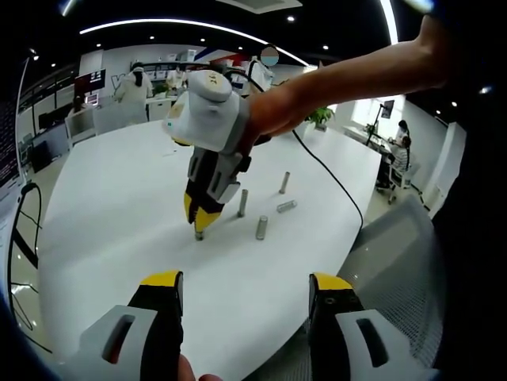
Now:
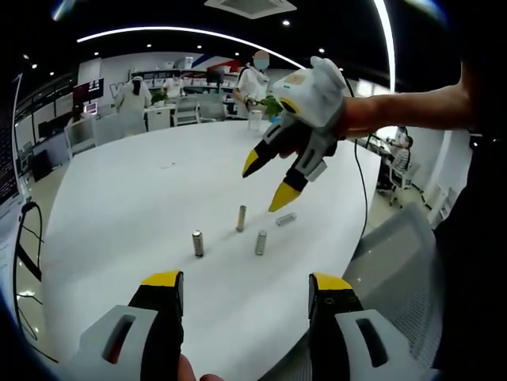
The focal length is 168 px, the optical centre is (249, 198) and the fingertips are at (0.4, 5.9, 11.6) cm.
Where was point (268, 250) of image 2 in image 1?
[268, 235]
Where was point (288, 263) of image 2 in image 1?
[289, 250]
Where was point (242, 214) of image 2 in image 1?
[244, 199]
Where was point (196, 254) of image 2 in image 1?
[196, 238]
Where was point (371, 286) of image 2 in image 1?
[369, 277]
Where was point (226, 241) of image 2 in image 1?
[227, 225]
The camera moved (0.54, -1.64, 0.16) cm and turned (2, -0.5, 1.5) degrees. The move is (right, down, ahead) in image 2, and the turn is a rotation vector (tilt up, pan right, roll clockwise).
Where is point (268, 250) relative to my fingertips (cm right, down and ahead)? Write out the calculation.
Match in image 1: (268, 235)
Lens distortion: small
With the camera's turn undone = (268, 235) rotated by (-2, 0.5, -1.5) degrees = (271, 241)
Disparity in y = 241 − 250 = -9 px, too small to triangulate
Estimated depth ≈ 29.9 cm
Right of the camera ≈ 3.5 cm
Down from the camera ≈ 9.6 cm
Offset = (right, down, depth) − fingertips = (3.5, 9.6, 29.9) − (0.4, 5.9, 11.6) = (3.1, 3.7, 18.3) cm
Between the fingers? no
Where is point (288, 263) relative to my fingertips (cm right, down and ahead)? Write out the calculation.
Match in image 1: (289, 250)
Lens distortion: small
With the camera's turn undone = (289, 250) rotated by (-2, 0.5, -1.5) degrees = (292, 256)
Disparity in y = 256 − 263 = -7 px, too small to triangulate
Estimated depth ≈ 27.6 cm
Right of the camera ≈ 7.0 cm
Down from the camera ≈ 11.7 cm
Offset = (right, down, depth) − fingertips = (7.0, 11.7, 27.6) − (0.4, 5.9, 11.6) = (6.6, 5.8, 16.0) cm
Between the fingers? no
